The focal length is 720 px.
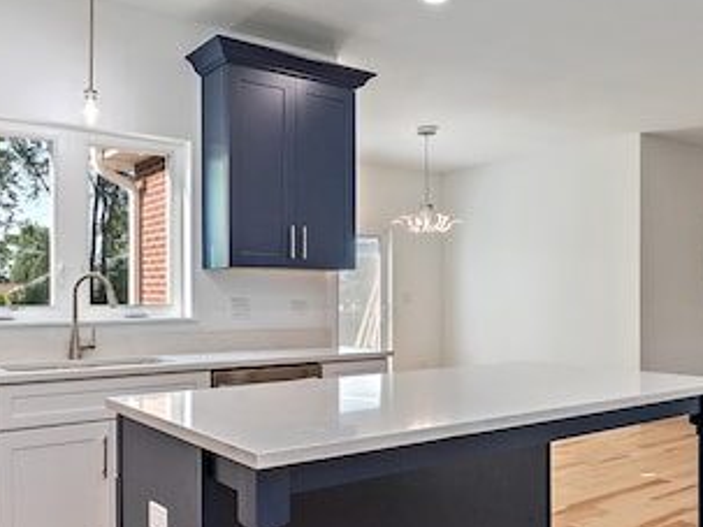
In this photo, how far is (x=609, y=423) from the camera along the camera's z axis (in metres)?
2.07

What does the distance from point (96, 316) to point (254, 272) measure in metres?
0.90

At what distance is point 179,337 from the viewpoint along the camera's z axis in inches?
151

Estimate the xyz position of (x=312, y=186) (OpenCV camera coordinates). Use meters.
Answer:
(-0.21, -0.42, 4.05)

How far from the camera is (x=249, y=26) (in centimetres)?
408

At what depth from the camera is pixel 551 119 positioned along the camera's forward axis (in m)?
6.25

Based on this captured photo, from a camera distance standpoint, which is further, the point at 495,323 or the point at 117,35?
the point at 495,323

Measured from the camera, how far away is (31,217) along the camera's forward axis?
358 centimetres

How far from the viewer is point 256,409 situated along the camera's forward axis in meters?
1.88

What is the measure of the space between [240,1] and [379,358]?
79.2 inches

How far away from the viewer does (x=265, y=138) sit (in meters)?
3.86

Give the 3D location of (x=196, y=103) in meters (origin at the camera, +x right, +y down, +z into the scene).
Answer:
(-0.84, -0.86, 3.97)

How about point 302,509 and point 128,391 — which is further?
point 128,391

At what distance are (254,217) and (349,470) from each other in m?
2.43

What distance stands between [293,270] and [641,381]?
88.1 inches

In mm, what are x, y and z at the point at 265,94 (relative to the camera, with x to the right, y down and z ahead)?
(-448, -891, 3861)

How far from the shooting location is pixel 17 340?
3395 mm

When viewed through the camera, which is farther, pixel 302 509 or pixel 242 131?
pixel 242 131

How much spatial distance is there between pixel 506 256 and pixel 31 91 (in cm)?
563

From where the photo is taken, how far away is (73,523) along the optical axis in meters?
2.96

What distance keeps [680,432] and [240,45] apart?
189 inches

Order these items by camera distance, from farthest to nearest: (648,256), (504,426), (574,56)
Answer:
(648,256) > (574,56) > (504,426)

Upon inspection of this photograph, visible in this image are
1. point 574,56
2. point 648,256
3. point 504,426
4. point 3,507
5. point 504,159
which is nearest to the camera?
point 504,426
